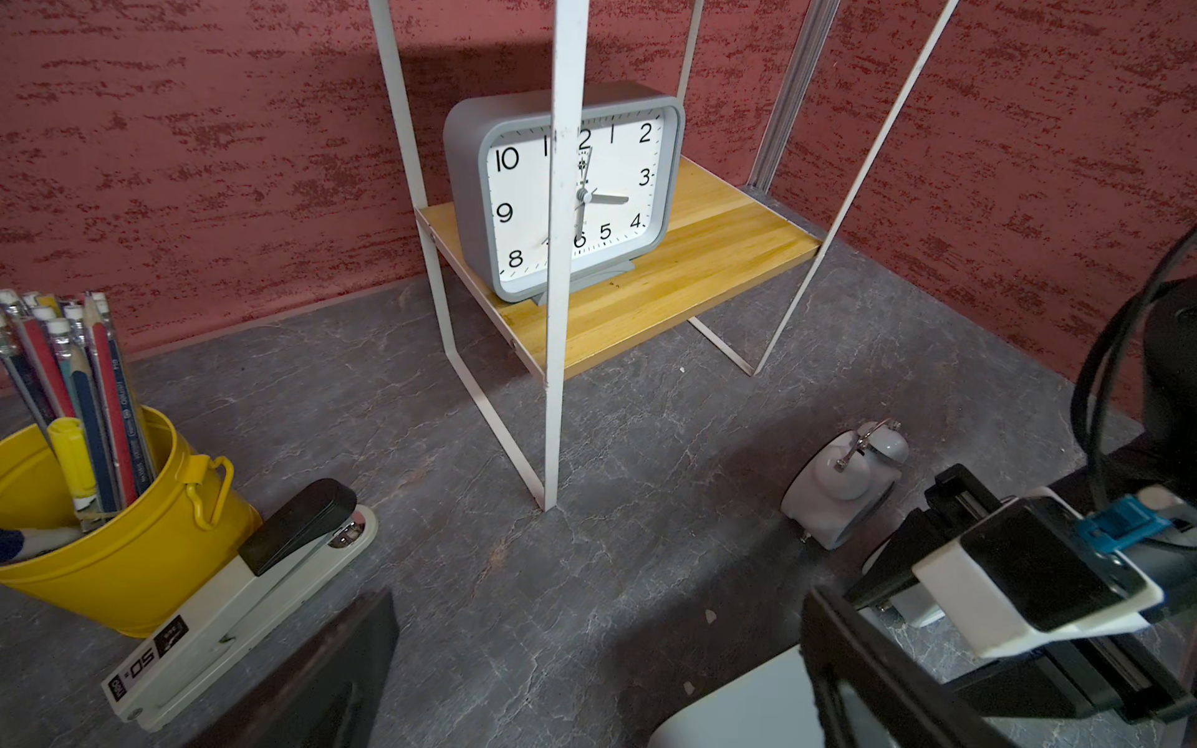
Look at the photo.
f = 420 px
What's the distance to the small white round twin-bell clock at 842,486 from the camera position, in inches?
11.8

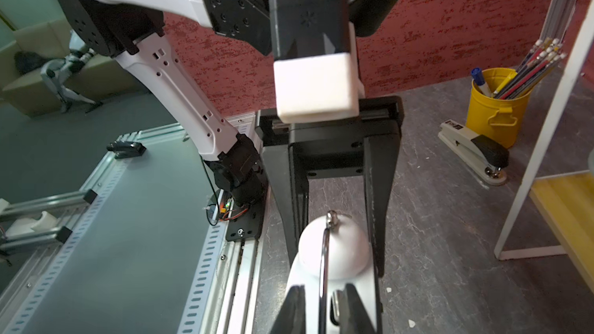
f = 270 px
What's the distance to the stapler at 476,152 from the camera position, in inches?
18.9

